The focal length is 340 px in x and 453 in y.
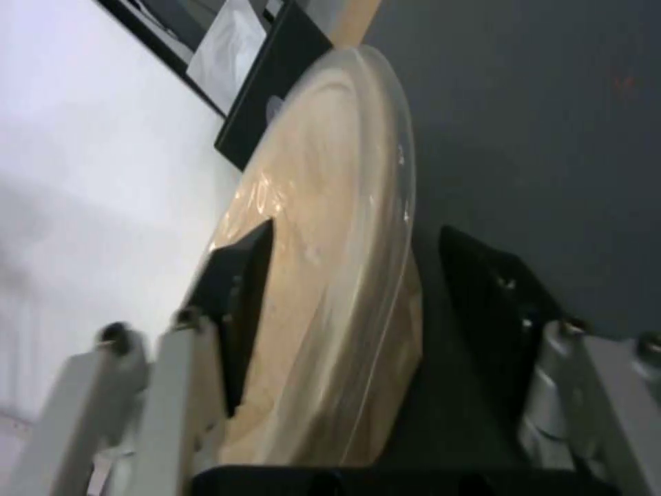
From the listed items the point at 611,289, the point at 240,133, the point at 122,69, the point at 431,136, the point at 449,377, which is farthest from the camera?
the point at 122,69

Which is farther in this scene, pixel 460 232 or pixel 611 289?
pixel 460 232

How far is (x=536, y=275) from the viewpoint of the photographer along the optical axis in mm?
113

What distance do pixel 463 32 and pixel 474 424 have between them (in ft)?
0.605

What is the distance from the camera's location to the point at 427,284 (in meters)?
0.152

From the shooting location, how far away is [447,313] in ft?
0.454

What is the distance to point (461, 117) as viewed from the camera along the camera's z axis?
18.1 cm

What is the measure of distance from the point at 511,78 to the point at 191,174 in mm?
550

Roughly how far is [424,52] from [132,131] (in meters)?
0.508

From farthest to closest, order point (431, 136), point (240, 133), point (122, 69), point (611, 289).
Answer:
point (122, 69) → point (240, 133) → point (431, 136) → point (611, 289)

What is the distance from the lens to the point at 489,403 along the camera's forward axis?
110 millimetres

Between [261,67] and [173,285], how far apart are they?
1.115ft

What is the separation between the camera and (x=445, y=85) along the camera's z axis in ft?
0.675

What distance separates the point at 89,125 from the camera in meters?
0.539

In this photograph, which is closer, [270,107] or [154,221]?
[270,107]

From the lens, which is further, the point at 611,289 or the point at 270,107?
the point at 270,107

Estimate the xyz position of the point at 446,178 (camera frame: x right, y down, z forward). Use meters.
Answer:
(0.060, -0.028, 0.172)

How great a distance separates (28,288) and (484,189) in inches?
27.24

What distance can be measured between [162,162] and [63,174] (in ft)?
0.488

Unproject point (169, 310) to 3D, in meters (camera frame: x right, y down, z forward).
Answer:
(-0.294, 0.083, 0.614)

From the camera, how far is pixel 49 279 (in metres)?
0.553

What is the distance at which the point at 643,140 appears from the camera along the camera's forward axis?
0.337 feet

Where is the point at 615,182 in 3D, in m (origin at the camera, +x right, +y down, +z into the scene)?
(0.090, -0.016, 0.105)
